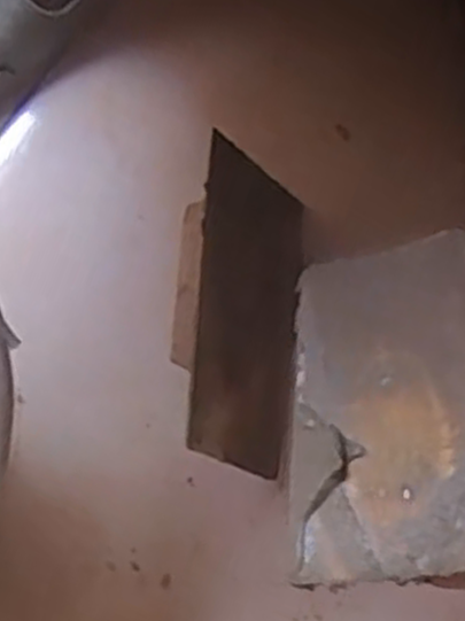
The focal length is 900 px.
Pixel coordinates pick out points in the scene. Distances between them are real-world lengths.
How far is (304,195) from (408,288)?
0.896ft

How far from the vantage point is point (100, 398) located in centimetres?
48.8

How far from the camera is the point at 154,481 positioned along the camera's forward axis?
18.77 inches

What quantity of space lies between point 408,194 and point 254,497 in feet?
0.65

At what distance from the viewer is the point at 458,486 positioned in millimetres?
246

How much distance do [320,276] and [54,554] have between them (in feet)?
0.80

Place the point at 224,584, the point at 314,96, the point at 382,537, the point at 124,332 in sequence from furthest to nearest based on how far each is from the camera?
the point at 314,96 > the point at 124,332 > the point at 224,584 > the point at 382,537

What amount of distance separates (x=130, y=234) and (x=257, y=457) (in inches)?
6.12

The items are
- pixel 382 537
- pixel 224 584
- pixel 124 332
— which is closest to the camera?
pixel 382 537

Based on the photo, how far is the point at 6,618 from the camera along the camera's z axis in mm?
443

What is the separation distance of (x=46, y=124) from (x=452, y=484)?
381mm

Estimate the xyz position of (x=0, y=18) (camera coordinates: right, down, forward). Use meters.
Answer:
(-0.131, -0.163, 0.529)

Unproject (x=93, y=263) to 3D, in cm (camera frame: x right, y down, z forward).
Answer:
(-7.9, -2.6, 51.9)

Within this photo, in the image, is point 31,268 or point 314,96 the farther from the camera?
point 314,96

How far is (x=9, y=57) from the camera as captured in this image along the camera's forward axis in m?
0.54

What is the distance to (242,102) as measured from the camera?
570 millimetres

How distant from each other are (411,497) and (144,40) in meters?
0.41

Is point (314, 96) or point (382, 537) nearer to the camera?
point (382, 537)

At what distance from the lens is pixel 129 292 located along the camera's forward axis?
514 millimetres

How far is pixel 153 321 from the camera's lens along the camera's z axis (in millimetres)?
509

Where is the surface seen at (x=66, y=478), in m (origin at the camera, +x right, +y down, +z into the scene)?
(-0.089, 0.089, 0.471)

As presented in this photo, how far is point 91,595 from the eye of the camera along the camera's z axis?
1.483ft
